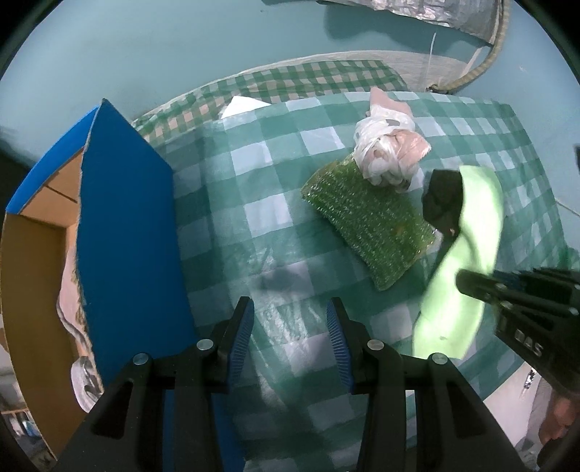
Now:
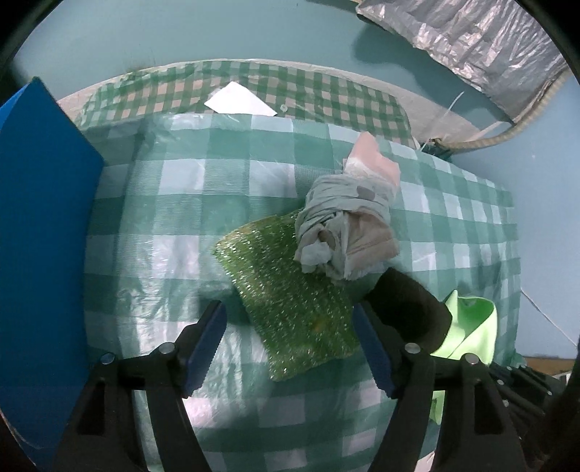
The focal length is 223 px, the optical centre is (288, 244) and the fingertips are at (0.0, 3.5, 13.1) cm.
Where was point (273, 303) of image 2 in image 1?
[359, 220]
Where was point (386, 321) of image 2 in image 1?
[446, 211]
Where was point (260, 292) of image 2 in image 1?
[347, 214]
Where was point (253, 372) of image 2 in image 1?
[359, 290]
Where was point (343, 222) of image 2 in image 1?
[386, 142]
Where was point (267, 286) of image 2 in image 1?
[351, 208]
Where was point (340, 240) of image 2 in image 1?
[390, 153]
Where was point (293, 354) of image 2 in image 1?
[388, 259]
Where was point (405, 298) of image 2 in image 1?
[454, 180]
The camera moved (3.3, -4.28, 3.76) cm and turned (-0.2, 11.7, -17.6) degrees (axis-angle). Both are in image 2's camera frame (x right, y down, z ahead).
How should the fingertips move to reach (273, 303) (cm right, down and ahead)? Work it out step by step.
In image 1: (359, 220)
Lens distortion: small
With the camera's turn undone = (359, 220) rotated by (0.2, -11.7, 17.6) degrees = (316, 235)
Shift in y = 235 − 303 = -68 px
Pixels from centre = 235 − 244 = -9 px
Depth = (focal length × move down − pixels from centre × move ahead) ÷ shift = (223 × (-4.28) − (-9) × 3.76) ÷ (-68) = (-954.44 − (-33.84)) ÷ (-68) = -920.6 ÷ (-68) = 13.5 cm
Right of the camera ≈ -1.0 cm
Down from the camera ≈ 3.7 cm
From the fingertips = (right, down, depth) − fingertips = (-1.0, 3.7, 13.5) − (0.0, 3.5, 13.1) = (-1.0, 0.2, 0.4) cm
Between the fingers? yes
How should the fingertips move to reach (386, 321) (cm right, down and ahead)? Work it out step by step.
In image 1: (446, 211)
Lens distortion: large, but it mostly cancels out here
With the camera's turn undone = (446, 211) rotated by (0.2, -11.7, 17.6) degrees = (388, 251)
Shift in y = 251 − 321 = -70 px
Pixels from centre = 251 − 244 = 7 px
Depth = (focal length × move down − pixels from centre × move ahead) ÷ shift = (223 × (-4.28) − 7 × 3.76) ÷ (-70) = (-954.44 − 26.32) ÷ (-70) = -980.76 ÷ (-70) = 14.0 cm
Right of the camera ≈ 6.9 cm
Down from the camera ≈ 5.4 cm
From the fingertips = (right, down, depth) − fingertips = (6.9, 5.4, 14.0) − (0.0, 3.5, 13.1) = (6.9, 1.9, 0.9) cm
Between the fingers? no
